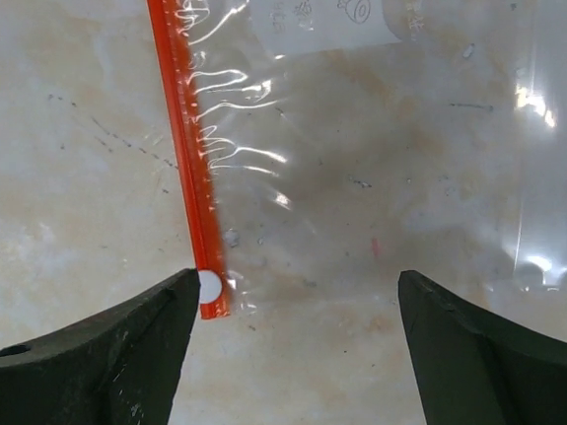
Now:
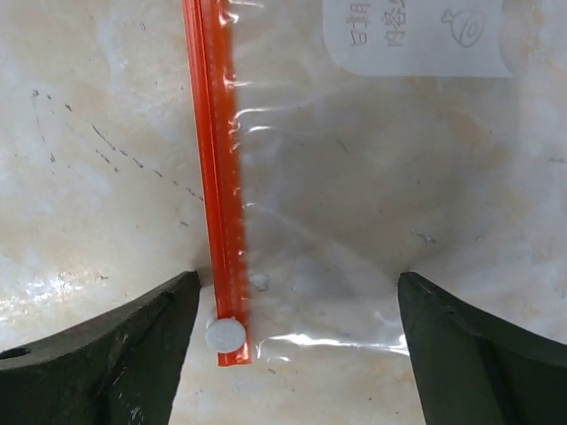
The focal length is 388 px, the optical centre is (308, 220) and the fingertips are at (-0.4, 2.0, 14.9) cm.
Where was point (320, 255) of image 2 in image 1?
[278, 208]
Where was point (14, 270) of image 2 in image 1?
[34, 248]
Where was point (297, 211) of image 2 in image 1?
[253, 170]
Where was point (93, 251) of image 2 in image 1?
[94, 223]
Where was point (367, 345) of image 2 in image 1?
[333, 294]
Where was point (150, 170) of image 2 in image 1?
[136, 148]
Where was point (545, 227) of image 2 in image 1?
[462, 164]
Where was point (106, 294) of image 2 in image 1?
[106, 262]
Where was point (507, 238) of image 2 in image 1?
[432, 177]
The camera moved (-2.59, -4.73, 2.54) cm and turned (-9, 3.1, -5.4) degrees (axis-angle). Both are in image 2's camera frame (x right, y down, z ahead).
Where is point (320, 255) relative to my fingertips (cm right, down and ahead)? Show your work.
In image 1: (278, 208)
Lens distortion: small
Without the rotation = (278, 208) rotated by (9, -3.1, 5.4) degrees = (260, 142)
Disparity in y = 142 − 255 = -113 px
Pixels from centre = 142 − 220 = -78 px
Depth = (focal length × move down − pixels from centre × move ahead) / disparity = (388 × (-4.73) − (-78) × 2.54) / (-113) = (-1835.24 − (-198.12)) / (-113) = -1637.12 / (-113) = 14.5 cm
Right of the camera = (x − centre x) × depth / focal length = (320 − 308) × 14.5 / 388 = 0.4 cm
Down from the camera = (y − centre y) × depth / focal length = (255 − 220) × 14.5 / 388 = 1.3 cm
Offset = (right, down, depth) − fingertips = (0.4, 1.3, 14.5) − (-0.4, 2.0, 14.9) = (0.8, -0.7, -0.4) cm
If I closed now, would that point be between the fingertips? yes
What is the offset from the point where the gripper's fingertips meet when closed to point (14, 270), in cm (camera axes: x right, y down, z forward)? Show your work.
In image 1: (34, 248)
Lens distortion: small
Without the rotation = (34, 248) rotated by (9, -3.1, 5.4) degrees = (1, 159)
Disparity in y = 159 − 270 = -111 px
Pixels from centre = 159 − 220 = -61 px
Depth = (focal length × move down − pixels from centre × move ahead) / disparity = (388 × (-4.73) − (-61) × 2.54) / (-111) = (-1835.24 − (-154.94)) / (-111) = -1680.3 / (-111) = 15.1 cm
Right of the camera ≈ -11.6 cm
Down from the camera ≈ 2.0 cm
Offset = (right, down, depth) − fingertips = (-11.6, 2.0, 15.1) − (-0.4, 2.0, 14.9) = (-11.2, 0.0, 0.2) cm
If I closed now, would that point be between the fingertips? no
